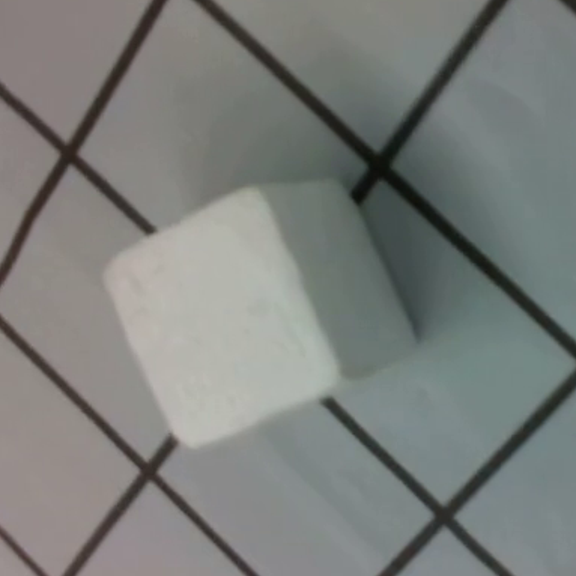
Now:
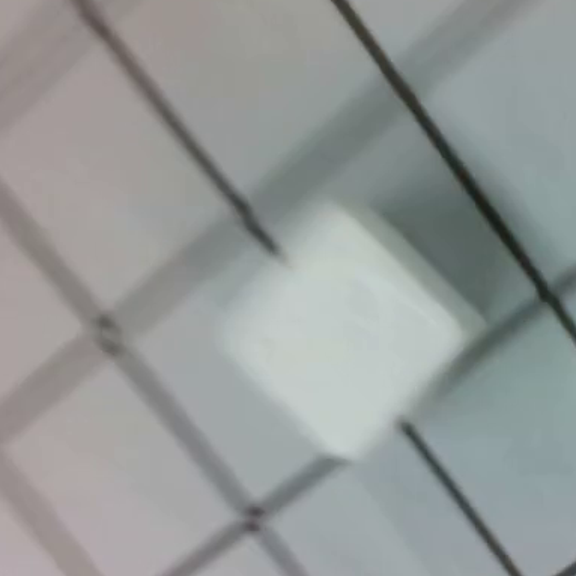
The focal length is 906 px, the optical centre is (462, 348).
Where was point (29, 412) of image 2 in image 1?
out of view
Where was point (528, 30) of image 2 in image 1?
out of view
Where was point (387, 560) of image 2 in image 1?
[313, 490]
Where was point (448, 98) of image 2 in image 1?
out of view
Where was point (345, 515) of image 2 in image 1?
[261, 450]
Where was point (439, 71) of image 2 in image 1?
out of view
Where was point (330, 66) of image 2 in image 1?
out of view
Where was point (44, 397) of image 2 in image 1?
out of view
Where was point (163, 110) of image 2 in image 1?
out of view
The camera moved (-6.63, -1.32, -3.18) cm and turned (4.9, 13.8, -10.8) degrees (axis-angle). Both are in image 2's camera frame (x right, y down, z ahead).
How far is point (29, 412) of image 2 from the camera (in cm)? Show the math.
In image 1: out of view, so can't triangulate
Depth ≈ 21.2 cm
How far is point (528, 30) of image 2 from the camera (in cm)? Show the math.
In image 1: out of view, so can't triangulate
Depth ≈ 18.8 cm
